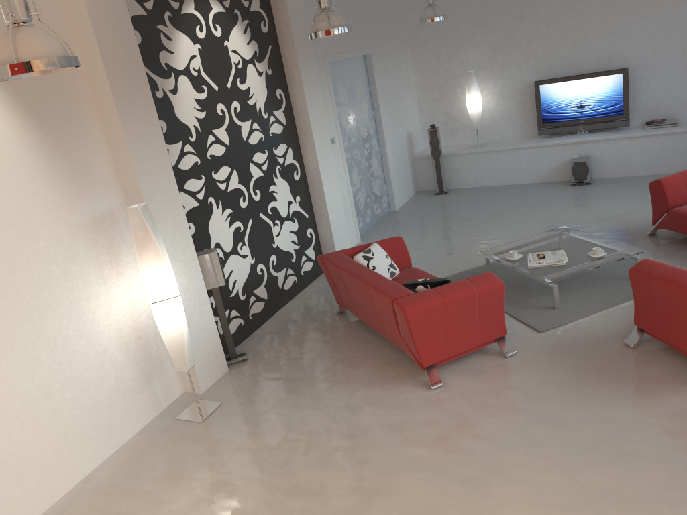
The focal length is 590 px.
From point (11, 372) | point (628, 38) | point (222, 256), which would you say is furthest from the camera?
point (628, 38)

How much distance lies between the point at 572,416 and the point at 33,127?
13.5 ft

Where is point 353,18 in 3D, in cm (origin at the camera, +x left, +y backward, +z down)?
(-15, -843, -339)

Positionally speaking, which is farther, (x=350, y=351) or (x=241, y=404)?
(x=350, y=351)

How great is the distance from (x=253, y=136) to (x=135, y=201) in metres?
1.91

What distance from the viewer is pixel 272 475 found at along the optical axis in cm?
398

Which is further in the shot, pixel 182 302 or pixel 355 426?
pixel 182 302

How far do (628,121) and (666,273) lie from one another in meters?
5.80

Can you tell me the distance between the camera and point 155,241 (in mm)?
4376

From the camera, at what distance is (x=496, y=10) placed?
958 centimetres

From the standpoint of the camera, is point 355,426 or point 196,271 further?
point 196,271

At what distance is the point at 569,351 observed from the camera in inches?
187

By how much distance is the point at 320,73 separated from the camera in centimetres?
755

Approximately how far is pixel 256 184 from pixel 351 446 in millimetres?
3170

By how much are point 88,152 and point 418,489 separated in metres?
3.31

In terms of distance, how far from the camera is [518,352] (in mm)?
4880

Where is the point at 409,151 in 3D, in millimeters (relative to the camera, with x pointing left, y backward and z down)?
(-1144, -10299, -1829)

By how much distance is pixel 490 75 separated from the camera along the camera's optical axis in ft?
32.8

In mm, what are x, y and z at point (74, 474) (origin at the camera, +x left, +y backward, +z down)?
(1933, -4269, 1557)

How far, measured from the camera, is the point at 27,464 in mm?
3955

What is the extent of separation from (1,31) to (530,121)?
26.9 feet

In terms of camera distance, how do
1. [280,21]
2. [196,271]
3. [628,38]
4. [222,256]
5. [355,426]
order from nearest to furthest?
[355,426]
[196,271]
[222,256]
[280,21]
[628,38]

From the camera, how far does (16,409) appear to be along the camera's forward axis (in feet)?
12.8
